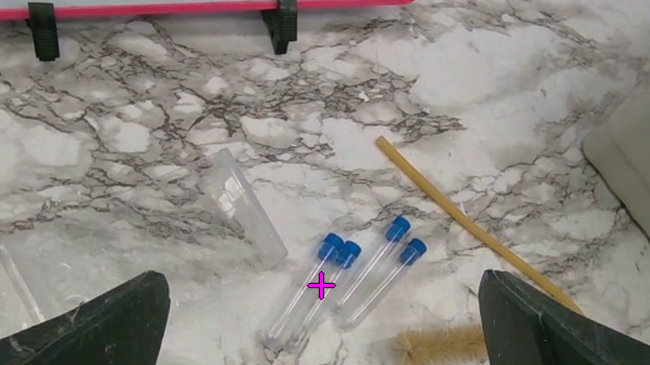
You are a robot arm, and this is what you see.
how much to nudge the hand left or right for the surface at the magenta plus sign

left by 1.2 centimeters

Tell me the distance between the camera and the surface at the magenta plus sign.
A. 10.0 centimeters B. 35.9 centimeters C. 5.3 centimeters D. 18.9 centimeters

B.

